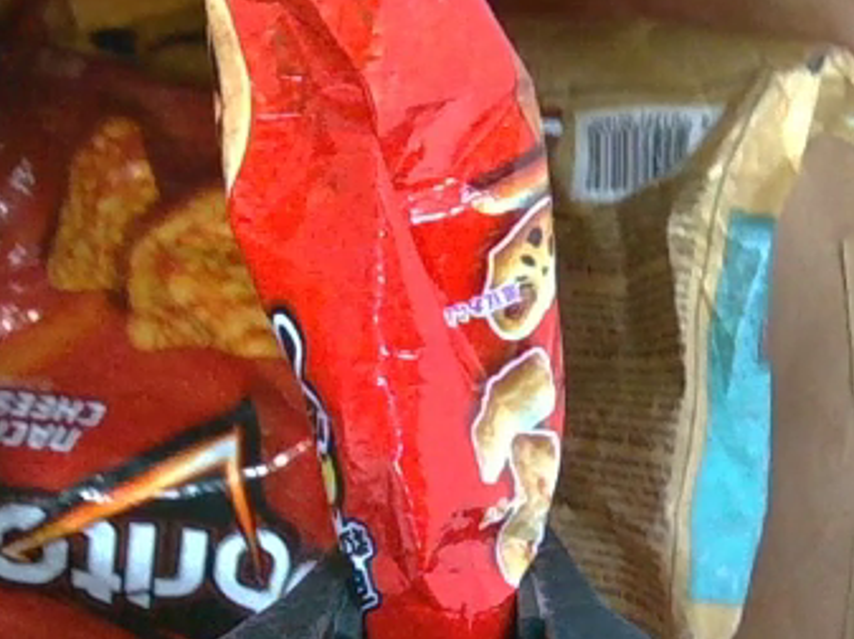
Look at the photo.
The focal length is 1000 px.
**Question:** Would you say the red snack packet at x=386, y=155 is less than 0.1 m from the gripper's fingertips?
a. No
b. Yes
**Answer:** b

